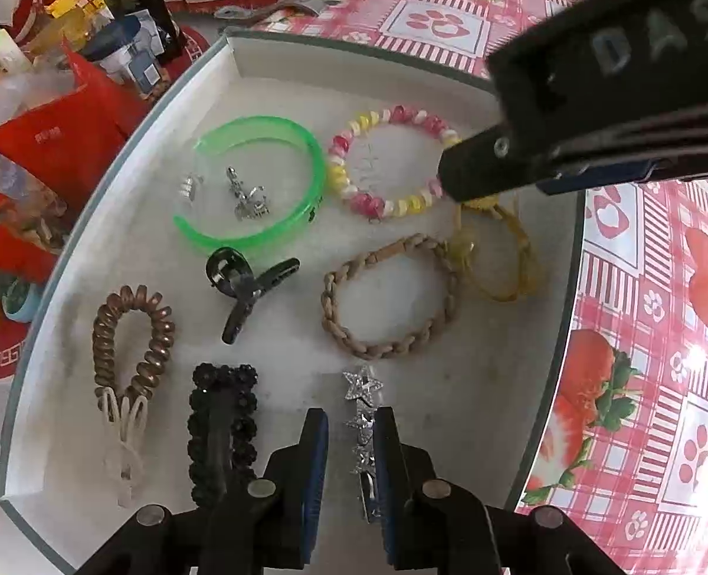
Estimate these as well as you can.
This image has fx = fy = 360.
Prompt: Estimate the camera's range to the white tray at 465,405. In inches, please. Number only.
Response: 5.5

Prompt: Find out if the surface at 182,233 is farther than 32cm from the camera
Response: No

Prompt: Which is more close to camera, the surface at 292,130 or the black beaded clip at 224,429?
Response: black beaded clip at 224,429

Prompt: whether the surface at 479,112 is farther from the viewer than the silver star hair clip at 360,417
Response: Yes

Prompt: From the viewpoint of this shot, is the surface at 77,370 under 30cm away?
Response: Yes

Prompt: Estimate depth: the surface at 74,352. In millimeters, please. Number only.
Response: 145

